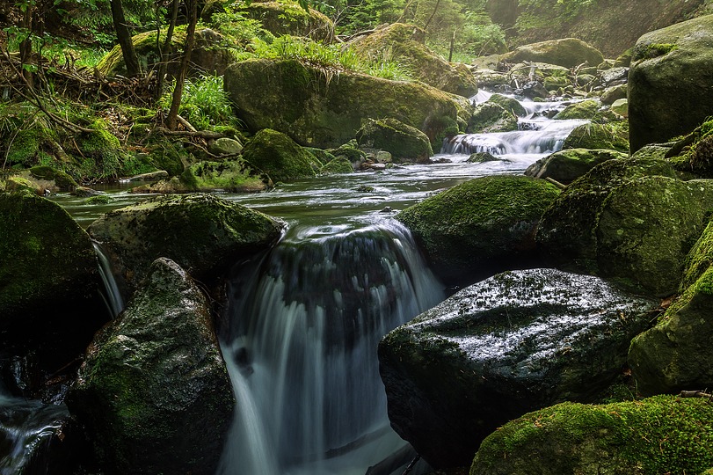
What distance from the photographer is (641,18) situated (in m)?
28.4

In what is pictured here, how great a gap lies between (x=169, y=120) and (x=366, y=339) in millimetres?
7400

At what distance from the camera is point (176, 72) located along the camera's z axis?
41.9 ft

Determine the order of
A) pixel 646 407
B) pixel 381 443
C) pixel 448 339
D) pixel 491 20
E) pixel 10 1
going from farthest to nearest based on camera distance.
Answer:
pixel 491 20
pixel 10 1
pixel 381 443
pixel 448 339
pixel 646 407

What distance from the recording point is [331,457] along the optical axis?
4.66 meters

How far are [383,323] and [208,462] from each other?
1852 mm

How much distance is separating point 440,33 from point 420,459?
26.9 m

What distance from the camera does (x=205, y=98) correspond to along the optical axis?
1194 cm

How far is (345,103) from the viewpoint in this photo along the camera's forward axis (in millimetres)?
13105

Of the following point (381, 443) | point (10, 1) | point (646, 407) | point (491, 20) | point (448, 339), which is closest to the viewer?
point (646, 407)

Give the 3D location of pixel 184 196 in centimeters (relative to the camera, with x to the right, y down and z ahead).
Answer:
(-159, -37, 518)

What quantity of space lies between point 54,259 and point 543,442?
3.99 meters

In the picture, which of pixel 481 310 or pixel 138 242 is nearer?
pixel 481 310

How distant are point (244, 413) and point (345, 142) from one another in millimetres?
9316

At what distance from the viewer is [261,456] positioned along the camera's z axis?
4.45m

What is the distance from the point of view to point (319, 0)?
658 cm

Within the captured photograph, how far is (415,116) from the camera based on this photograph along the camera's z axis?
46.2 ft

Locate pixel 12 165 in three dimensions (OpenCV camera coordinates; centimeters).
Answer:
(-544, -113, 869)

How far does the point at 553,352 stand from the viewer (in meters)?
3.30

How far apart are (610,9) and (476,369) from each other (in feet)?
104

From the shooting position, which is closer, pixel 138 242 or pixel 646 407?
pixel 646 407

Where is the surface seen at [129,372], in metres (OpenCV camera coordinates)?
(-1.53, 0.91, 3.80)
